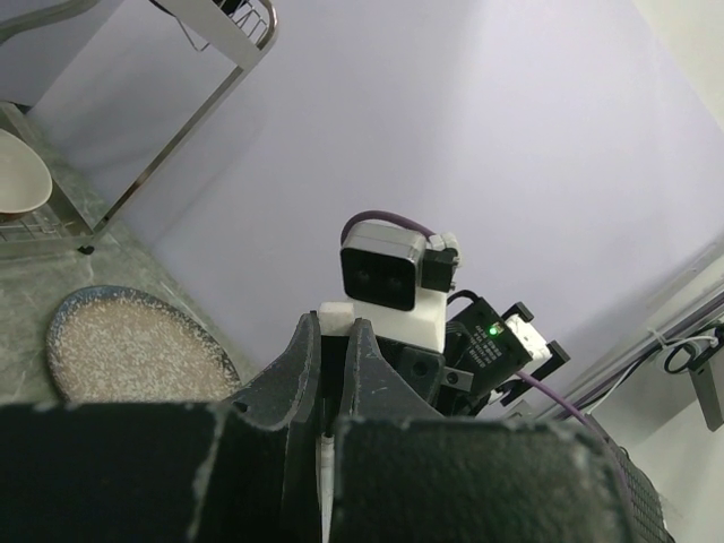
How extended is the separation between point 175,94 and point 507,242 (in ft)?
2.029

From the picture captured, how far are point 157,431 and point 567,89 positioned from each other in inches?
31.71

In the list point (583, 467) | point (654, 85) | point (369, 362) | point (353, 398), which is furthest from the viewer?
point (654, 85)

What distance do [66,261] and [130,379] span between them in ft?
0.628

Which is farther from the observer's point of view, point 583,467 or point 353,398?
point 353,398

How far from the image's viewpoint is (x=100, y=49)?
2.469ft

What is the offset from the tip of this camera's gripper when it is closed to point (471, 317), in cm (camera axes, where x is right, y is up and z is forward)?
(8.1, -1.1, 15.2)

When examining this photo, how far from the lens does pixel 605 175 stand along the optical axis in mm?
712

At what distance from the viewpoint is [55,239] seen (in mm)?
531

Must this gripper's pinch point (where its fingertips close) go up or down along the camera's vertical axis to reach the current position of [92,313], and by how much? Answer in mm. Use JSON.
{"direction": "down", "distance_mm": 30}

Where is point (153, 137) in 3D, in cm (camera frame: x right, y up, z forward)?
(-36.3, 24.0, 77.0)

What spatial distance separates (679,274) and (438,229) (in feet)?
1.334

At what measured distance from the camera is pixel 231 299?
2.649ft

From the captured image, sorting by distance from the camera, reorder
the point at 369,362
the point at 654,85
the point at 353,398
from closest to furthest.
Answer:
the point at 353,398, the point at 369,362, the point at 654,85

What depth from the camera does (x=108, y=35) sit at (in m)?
0.747

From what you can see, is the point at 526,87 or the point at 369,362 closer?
the point at 369,362

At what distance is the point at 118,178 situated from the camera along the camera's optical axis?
78.9 cm

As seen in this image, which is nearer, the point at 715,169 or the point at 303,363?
the point at 303,363

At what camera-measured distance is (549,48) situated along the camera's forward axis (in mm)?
687

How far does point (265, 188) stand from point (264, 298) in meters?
0.195

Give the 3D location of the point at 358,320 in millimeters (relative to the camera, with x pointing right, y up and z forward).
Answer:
(-1, -14, 138)

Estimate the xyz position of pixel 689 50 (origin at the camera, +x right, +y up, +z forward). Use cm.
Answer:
(50.7, 34.5, 67.5)

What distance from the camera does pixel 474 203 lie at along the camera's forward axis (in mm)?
739

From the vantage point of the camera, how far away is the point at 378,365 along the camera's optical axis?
3.91 inches

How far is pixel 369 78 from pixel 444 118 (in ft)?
0.452

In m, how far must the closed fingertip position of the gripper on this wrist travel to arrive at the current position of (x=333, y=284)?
0.637

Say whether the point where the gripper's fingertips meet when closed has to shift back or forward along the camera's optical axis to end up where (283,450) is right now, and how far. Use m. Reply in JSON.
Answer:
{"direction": "back", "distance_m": 0.102}
